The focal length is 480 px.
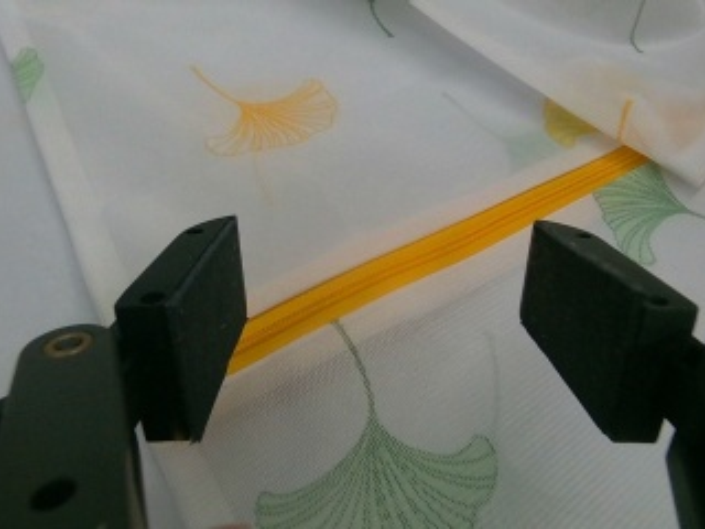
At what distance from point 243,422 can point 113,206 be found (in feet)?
0.270

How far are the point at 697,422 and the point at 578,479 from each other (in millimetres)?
61

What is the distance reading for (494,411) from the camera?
0.409 ft

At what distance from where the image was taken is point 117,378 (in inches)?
2.57

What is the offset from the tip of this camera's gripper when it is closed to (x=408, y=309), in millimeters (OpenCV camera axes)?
(11, 18, 30)

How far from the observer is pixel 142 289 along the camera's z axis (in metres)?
0.077

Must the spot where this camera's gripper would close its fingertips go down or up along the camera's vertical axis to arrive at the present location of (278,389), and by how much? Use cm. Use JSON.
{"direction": "down", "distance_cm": 3.7}

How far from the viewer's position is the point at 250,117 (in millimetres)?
174

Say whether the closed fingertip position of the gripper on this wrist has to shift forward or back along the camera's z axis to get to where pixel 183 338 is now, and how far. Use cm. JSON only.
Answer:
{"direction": "back", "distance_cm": 3.3}

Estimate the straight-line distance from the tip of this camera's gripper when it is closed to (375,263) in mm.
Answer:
38

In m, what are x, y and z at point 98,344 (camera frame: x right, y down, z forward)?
(-0.038, 0.012, 0.071)

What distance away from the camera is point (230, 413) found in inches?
4.72

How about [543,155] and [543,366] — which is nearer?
[543,366]

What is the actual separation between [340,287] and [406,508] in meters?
0.060

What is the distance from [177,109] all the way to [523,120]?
130 mm

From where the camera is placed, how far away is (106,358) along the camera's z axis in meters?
0.069

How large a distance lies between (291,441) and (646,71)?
20.6cm

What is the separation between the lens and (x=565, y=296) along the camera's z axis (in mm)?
91

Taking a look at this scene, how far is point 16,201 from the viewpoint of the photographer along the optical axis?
153mm

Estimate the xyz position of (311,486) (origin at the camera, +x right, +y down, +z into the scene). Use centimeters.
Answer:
(-1.0, 5.2, 11.3)

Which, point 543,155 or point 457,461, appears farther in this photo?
point 543,155

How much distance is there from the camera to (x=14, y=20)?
0.643ft

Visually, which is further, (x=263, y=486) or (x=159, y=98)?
(x=159, y=98)

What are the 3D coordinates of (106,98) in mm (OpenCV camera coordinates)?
(-91, -61, 176)

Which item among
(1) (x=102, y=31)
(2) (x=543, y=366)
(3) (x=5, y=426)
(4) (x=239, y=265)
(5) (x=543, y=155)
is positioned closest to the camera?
(3) (x=5, y=426)

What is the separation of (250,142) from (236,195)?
24mm

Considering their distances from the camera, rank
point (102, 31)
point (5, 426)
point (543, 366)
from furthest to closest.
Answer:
1. point (102, 31)
2. point (543, 366)
3. point (5, 426)
